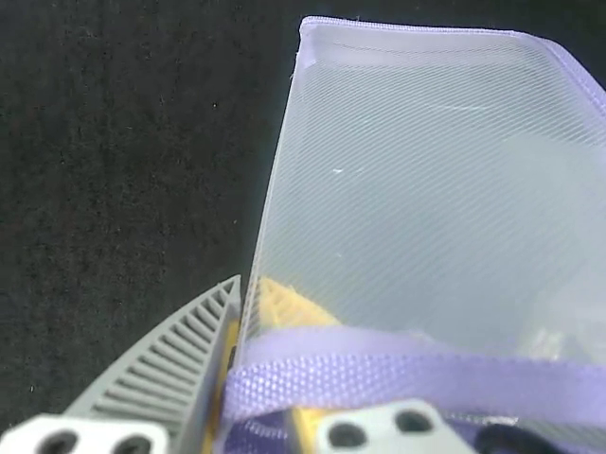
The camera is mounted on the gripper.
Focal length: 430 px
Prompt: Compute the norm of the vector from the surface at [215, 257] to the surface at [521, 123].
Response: Around 18.0 cm

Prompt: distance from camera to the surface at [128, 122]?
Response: Around 23.6 cm

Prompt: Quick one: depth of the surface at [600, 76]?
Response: Around 22.4 cm

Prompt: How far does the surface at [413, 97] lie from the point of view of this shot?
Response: Around 22.7 cm

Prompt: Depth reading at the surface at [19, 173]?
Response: Around 24.2 cm

